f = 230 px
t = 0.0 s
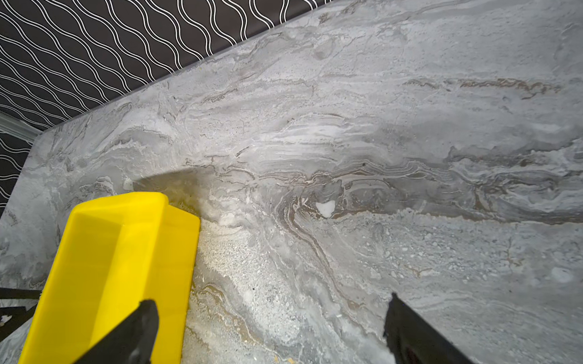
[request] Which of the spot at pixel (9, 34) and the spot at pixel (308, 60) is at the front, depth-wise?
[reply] The spot at pixel (308, 60)
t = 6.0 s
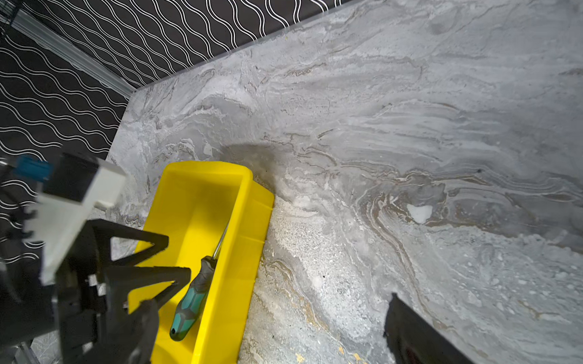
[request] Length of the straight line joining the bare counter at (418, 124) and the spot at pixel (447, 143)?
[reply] 3.5 centimetres
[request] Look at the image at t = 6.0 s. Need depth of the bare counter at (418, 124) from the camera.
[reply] 26.7 centimetres
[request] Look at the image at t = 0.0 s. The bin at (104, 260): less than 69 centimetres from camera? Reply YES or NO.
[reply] YES
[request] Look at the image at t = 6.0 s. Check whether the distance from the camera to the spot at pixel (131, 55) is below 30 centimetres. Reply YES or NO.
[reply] NO
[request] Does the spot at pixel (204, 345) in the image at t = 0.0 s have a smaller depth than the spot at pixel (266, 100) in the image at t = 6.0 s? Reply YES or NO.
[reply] YES
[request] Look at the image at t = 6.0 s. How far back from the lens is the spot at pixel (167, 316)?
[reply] 33.7 centimetres
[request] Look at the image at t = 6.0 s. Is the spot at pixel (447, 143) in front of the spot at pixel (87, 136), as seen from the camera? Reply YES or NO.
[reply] YES
